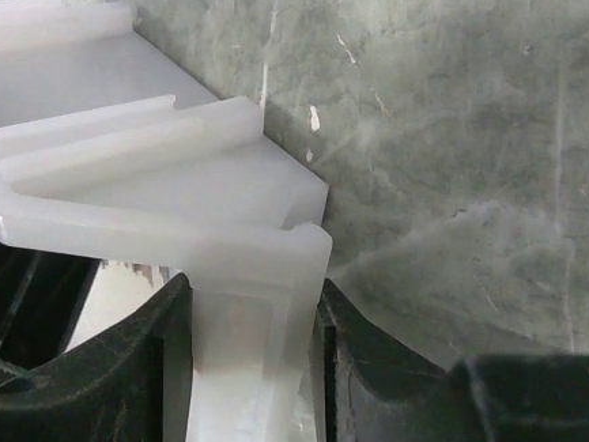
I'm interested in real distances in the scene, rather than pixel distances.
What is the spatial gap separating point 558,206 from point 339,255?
0.066 meters

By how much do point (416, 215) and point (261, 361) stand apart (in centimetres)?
5.3

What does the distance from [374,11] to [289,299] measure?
0.216 feet

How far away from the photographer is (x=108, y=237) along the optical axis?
108 mm

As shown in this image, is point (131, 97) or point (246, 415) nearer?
point (246, 415)

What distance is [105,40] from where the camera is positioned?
0.202 metres

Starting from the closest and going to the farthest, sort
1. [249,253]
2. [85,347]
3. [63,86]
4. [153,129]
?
[85,347]
[249,253]
[153,129]
[63,86]

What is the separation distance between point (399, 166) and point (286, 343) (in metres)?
0.050

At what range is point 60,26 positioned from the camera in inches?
7.46

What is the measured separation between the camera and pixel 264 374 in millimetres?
137

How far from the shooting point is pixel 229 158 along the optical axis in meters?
0.148

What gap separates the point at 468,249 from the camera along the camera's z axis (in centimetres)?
11.4

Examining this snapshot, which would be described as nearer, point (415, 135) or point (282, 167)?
point (415, 135)

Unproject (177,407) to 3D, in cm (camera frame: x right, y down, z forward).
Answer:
(-2.6, 4.1, 11.7)

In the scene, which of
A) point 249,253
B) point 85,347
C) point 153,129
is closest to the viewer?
point 85,347

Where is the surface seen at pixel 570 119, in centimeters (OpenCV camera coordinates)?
(4.5, -1.7, 8.8)

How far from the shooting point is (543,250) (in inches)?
3.93

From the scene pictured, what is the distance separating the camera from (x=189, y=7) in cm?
17.6

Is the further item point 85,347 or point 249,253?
point 249,253

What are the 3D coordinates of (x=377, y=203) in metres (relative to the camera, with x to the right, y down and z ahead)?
(0.020, -0.004, 0.132)

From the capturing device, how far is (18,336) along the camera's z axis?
0.505ft

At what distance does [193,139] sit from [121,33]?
0.095 m
